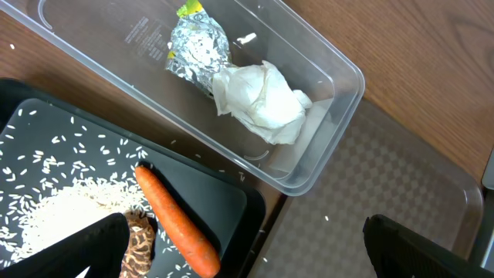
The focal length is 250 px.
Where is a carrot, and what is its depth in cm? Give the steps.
Location: (197, 251)
Opposite edges: (165, 229), (186, 214)
Span in pixels = sqrt((186 - 165)**2 + (229 - 214)**2) = 26 px
Real span ~ 2.5 cm
Depth = focal length * real span / span in pixels = 250 * 2.5 / 26 = 24.0 cm
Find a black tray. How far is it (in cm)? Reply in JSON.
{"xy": [224, 205], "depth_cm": 28.7}
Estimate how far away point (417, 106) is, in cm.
37.0
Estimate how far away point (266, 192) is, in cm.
30.4
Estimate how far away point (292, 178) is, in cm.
22.4
